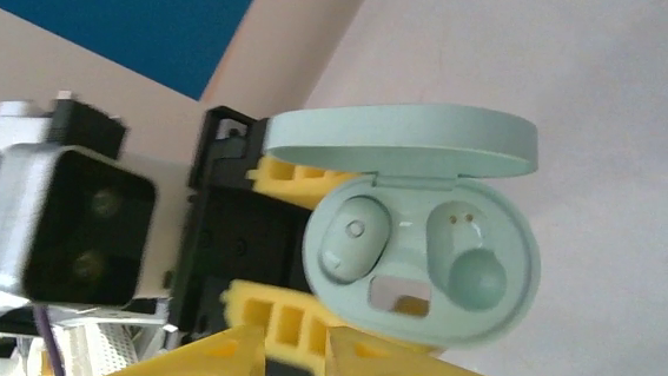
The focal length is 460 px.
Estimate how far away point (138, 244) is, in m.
0.139
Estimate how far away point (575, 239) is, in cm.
38.6
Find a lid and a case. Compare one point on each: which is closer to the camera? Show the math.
Lid: pixel (415, 140), depth: about 8.0 cm
Case: pixel (444, 237), depth: about 10.9 cm
Comparison: 8.0 < 10.9
Closer: lid
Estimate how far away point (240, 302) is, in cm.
13.9
